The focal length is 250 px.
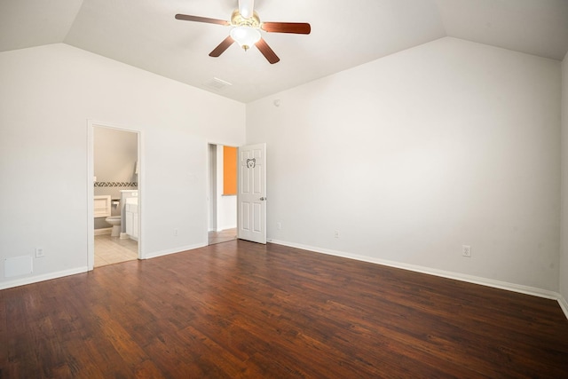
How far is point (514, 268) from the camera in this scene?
2.85 meters

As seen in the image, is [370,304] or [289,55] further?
[289,55]

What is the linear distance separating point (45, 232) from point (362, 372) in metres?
3.99

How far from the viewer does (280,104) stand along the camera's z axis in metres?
5.09

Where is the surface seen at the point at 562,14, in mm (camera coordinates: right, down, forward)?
(2284, -1435, 2014)

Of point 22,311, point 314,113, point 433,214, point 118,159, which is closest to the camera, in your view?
point 22,311

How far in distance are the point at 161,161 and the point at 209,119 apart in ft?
4.37

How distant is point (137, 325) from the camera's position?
7.02ft

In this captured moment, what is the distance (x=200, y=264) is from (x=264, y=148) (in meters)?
2.56

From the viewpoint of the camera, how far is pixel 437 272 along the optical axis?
3316 millimetres

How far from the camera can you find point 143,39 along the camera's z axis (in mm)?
3219

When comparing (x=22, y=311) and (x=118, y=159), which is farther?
(x=118, y=159)

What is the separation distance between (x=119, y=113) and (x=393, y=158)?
427 cm

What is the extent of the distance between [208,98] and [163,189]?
6.74ft

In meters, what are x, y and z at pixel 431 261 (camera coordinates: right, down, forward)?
(2.03, 0.99, 3.37)

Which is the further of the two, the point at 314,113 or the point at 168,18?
the point at 314,113

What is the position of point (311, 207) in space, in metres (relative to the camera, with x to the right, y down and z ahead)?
(0.53, 0.34, 4.65)

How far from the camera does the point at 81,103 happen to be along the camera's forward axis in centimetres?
346

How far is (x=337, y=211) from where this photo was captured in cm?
429

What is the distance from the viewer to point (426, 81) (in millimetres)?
3383

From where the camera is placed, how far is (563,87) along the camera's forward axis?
8.46ft

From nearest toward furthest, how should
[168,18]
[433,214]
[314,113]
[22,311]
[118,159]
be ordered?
1. [22,311]
2. [168,18]
3. [433,214]
4. [314,113]
5. [118,159]

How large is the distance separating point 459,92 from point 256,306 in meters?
3.56
